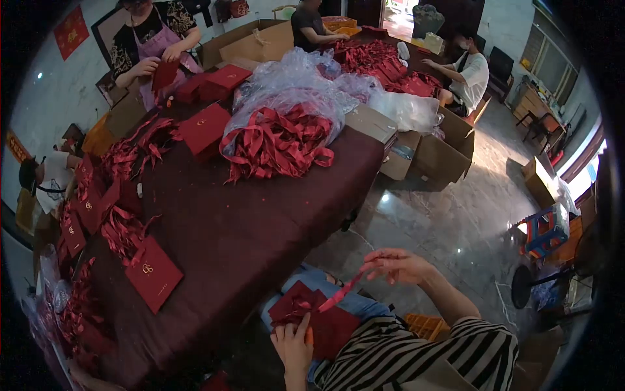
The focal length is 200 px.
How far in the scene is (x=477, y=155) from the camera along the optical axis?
1.445m

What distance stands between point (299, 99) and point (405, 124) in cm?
61.4

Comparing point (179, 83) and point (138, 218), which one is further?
point (179, 83)

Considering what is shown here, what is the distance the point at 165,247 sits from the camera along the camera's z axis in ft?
1.266

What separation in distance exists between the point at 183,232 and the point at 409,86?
1229 mm

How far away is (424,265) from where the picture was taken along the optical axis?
34.6 cm

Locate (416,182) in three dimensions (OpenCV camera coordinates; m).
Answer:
(0.809, -0.126, 1.308)

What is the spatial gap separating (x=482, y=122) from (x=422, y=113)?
189.3cm

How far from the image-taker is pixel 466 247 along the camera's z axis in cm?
107.5

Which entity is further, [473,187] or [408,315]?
[473,187]

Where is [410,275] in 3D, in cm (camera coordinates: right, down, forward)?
(22.0, 16.2, 35.9)

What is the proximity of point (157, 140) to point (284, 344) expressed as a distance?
0.733 metres

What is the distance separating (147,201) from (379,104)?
1.013 meters

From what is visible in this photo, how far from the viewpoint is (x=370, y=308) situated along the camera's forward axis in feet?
1.585

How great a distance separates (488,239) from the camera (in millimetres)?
1092

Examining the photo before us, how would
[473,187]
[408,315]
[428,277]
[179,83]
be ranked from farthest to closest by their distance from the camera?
[473,187], [408,315], [179,83], [428,277]

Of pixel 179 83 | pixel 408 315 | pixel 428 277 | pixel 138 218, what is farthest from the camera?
pixel 408 315

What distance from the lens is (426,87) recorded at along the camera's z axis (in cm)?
94.7

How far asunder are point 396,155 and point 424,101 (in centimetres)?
29.9

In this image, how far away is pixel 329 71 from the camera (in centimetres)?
100.1

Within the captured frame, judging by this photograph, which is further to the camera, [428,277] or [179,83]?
[179,83]

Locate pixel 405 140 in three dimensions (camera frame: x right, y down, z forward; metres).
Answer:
(0.484, -0.288, 0.864)

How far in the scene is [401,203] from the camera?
1272 mm
